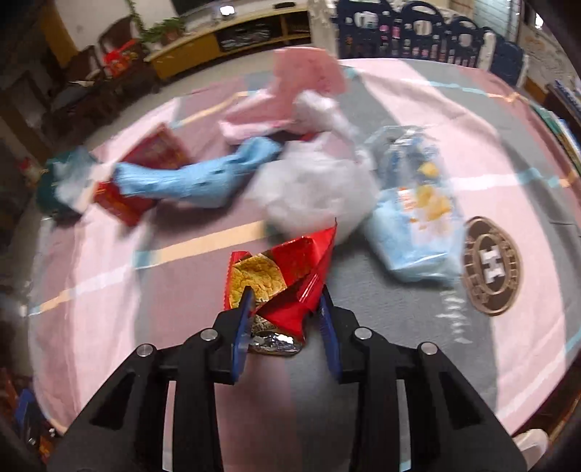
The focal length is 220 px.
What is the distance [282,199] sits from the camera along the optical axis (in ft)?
0.397

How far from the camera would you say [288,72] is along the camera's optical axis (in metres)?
0.137

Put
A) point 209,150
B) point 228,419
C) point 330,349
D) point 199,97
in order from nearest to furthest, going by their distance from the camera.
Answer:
point 330,349
point 228,419
point 209,150
point 199,97

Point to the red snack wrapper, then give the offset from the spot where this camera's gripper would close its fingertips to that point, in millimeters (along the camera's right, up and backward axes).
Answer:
(291, 287), offset (0, 13, 29)

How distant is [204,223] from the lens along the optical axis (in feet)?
0.575

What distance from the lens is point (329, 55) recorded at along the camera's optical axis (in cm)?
12.7

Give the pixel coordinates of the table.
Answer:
(508, 163)

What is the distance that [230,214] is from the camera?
175 millimetres

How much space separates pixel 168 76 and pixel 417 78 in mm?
2157

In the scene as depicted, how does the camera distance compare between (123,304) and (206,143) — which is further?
(206,143)

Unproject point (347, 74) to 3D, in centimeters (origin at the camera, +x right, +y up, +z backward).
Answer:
(8.4, 22.7, -24.7)

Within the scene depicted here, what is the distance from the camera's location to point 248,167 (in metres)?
0.170

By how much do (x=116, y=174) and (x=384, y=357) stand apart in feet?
0.716

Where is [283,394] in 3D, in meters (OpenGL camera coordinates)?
(-0.002, -0.098, -0.113)

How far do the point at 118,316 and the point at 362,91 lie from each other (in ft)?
1.189

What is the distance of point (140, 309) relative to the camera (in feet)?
0.493

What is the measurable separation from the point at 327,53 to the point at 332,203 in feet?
0.405

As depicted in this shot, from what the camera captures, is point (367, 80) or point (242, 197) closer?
point (242, 197)

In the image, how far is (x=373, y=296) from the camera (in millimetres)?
131
